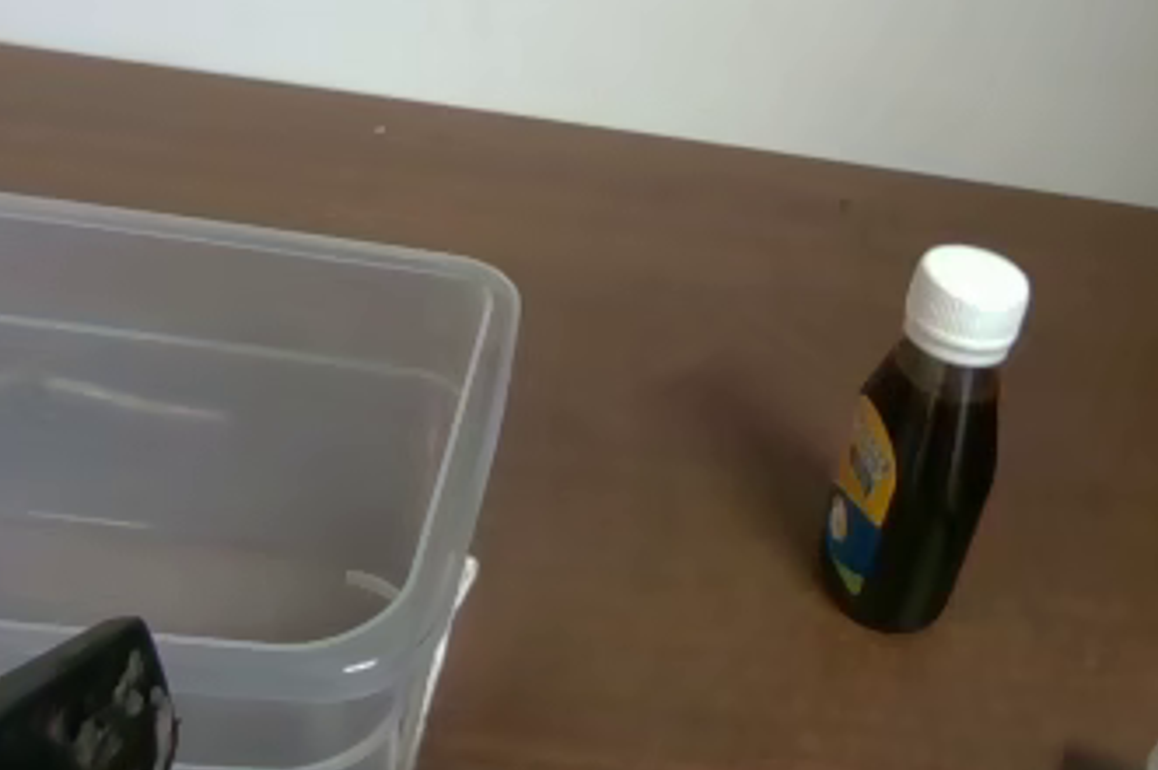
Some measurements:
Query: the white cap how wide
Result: 2.9cm
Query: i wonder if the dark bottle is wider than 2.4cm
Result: Yes
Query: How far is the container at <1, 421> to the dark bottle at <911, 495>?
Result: 24.3cm
